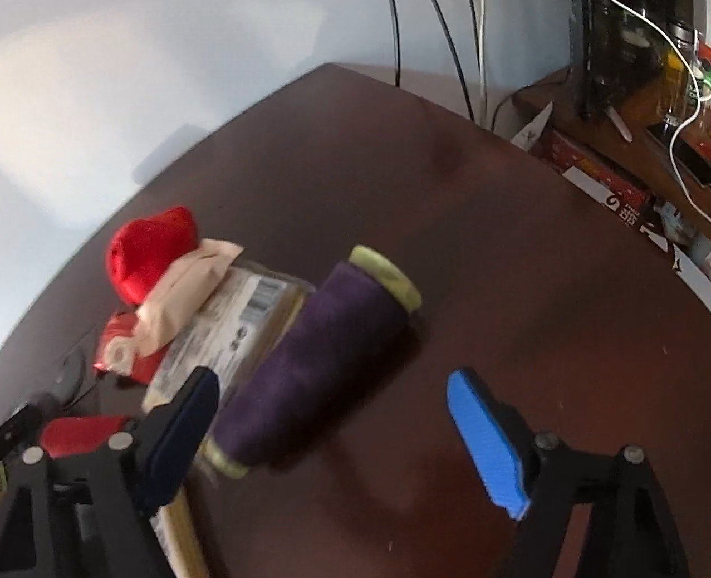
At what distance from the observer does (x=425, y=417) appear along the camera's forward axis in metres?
0.13

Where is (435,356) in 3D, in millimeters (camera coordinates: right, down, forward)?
(36, 30, 145)

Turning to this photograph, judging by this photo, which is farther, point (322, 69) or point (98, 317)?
point (322, 69)

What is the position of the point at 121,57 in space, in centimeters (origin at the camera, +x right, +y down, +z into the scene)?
(-25.0, -25.3, 23.8)

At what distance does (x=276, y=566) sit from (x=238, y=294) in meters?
0.14

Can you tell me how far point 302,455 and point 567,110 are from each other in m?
0.65

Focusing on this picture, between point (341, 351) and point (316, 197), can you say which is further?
point (316, 197)

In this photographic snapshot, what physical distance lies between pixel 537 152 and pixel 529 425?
1.920 ft

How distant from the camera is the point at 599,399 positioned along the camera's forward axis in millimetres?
109

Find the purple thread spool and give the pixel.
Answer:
[318,362]

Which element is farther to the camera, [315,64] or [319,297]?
[315,64]

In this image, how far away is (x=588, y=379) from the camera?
0.379 feet

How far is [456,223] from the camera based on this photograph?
178 mm

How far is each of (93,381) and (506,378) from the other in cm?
29.2

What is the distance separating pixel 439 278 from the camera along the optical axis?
165mm

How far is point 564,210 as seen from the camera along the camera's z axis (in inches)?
6.25

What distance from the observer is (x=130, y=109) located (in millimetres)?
286

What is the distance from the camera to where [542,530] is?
0.144 ft
